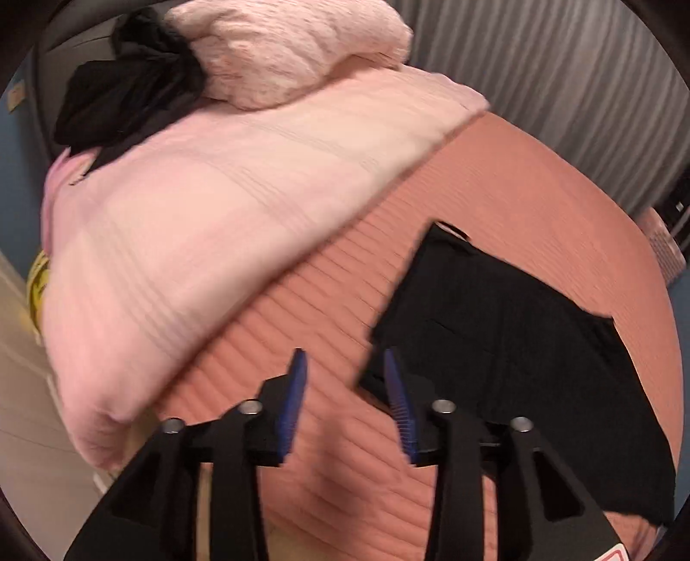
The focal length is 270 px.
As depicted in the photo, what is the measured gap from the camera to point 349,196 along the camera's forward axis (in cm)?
30.8

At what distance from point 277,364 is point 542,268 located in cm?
40.3

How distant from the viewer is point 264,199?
9.99 inches

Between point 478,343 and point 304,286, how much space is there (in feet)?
0.61

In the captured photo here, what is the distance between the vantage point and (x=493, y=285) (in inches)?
11.03

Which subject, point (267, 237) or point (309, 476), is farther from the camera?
point (267, 237)

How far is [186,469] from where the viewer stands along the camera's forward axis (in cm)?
5.3

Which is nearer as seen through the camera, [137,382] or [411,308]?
[137,382]

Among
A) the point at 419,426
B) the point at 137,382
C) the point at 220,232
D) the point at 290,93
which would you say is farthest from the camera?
the point at 290,93

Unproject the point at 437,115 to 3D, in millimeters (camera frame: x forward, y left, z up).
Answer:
(507, -219, 412)

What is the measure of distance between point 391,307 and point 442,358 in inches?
2.74

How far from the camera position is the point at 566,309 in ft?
0.92

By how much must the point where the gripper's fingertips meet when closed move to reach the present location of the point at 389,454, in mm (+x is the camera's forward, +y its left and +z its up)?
(59, -37, -101)

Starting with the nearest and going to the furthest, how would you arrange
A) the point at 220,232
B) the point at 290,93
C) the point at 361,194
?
1. the point at 220,232
2. the point at 361,194
3. the point at 290,93

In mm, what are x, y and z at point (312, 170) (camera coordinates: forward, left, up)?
(300, 41, 145)

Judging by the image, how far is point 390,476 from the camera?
0.587ft

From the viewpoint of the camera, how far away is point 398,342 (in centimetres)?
23.6

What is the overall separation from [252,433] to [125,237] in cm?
22.6

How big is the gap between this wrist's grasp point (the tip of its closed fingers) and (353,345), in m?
0.11

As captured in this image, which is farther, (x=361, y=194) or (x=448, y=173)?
(x=448, y=173)

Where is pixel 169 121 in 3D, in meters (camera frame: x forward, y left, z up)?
(0.379, 0.365, 0.348)

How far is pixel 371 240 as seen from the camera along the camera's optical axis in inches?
12.30

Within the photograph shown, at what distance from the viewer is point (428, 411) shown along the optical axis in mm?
75

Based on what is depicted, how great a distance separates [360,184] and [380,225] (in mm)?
59

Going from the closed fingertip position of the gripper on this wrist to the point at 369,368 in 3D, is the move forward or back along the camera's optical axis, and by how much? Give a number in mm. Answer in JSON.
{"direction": "forward", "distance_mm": 93}

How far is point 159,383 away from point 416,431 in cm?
20.3

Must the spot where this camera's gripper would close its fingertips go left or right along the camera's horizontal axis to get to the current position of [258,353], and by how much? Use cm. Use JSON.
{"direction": "left", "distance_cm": 7.6}
